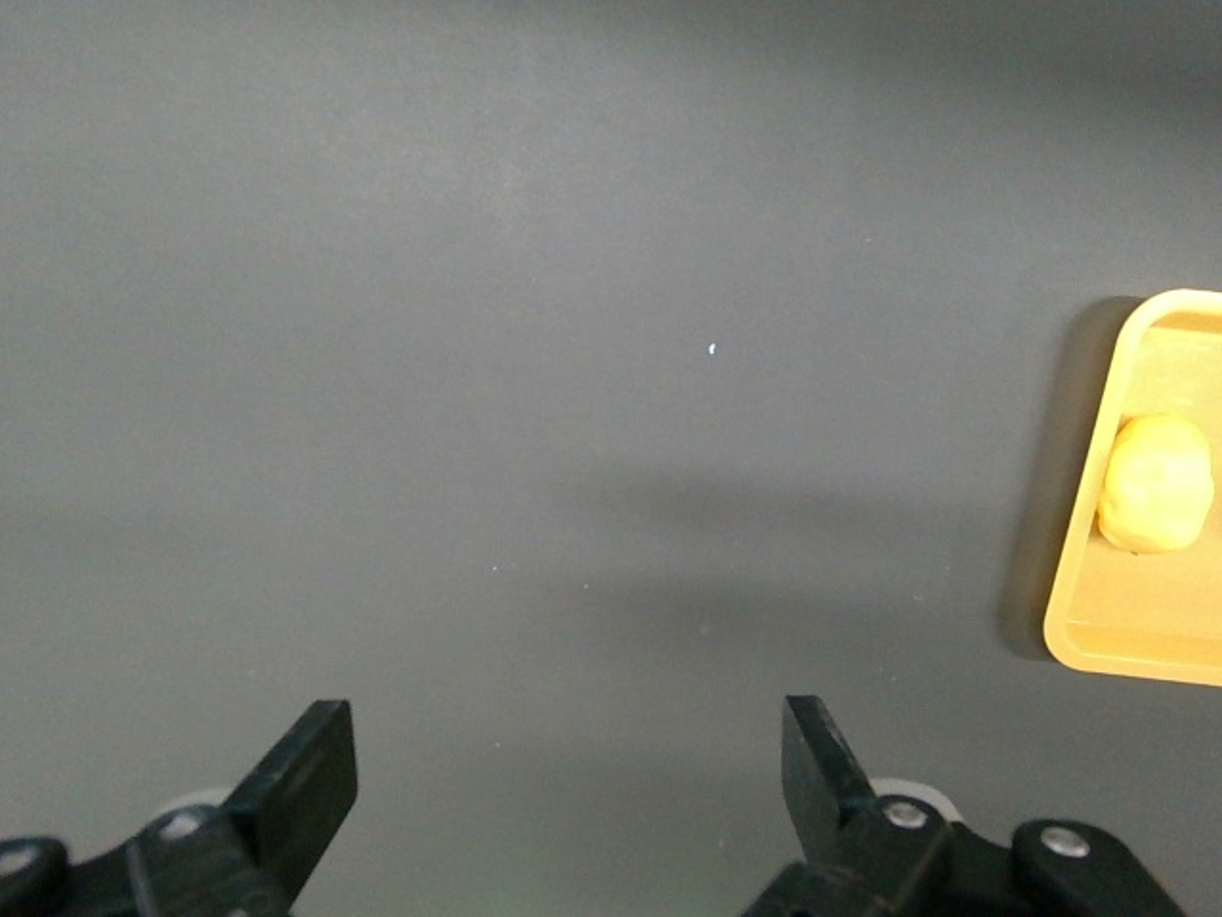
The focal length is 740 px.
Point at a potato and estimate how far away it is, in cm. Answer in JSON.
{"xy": [1154, 480], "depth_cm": 46.2}
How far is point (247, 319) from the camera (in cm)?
50.2
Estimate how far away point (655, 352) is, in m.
0.50
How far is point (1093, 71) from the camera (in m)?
0.46
